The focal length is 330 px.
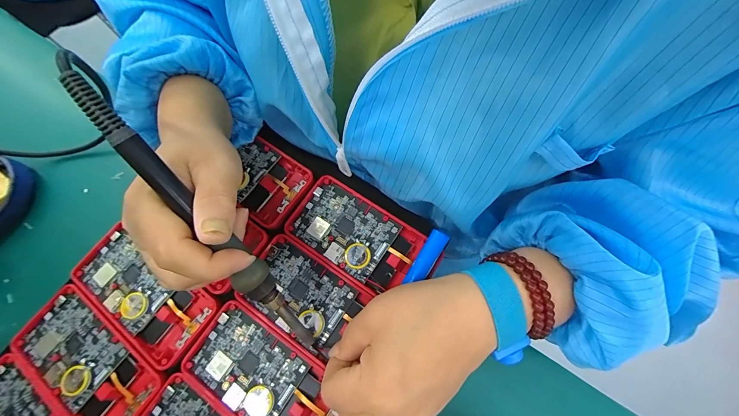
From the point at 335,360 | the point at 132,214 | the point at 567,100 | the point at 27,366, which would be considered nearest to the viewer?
the point at 567,100

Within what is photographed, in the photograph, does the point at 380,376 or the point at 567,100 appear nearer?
the point at 567,100

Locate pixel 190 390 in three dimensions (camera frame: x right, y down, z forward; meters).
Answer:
(-0.134, 0.136, 0.243)

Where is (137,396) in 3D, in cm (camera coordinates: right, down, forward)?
(-17.3, 14.1, 24.3)

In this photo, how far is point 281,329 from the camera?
249 millimetres

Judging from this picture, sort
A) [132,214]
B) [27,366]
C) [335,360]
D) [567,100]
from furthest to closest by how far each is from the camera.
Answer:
[27,366] > [335,360] > [132,214] > [567,100]

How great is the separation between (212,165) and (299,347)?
0.480 ft

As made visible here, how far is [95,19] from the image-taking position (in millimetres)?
911

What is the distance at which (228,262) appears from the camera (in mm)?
176

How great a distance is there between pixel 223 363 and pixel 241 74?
223 millimetres

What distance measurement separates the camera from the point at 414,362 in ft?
0.59

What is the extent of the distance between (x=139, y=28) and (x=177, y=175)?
0.17 metres

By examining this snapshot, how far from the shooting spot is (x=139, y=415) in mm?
237

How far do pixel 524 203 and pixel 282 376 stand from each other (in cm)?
21.7

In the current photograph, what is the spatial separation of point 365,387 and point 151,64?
0.845 feet

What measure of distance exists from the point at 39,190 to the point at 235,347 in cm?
26.9

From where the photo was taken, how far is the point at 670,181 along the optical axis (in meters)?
0.20

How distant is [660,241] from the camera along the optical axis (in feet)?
0.58

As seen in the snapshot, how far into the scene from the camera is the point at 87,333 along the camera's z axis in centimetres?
25.9

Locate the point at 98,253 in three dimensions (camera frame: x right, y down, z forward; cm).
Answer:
(-23.3, 3.9, 27.9)

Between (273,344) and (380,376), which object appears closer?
(380,376)

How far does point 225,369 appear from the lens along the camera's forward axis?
0.803ft
